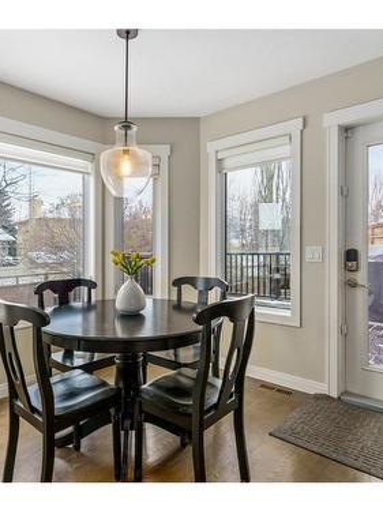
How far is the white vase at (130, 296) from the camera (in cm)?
204.3
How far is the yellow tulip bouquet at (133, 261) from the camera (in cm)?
205.7
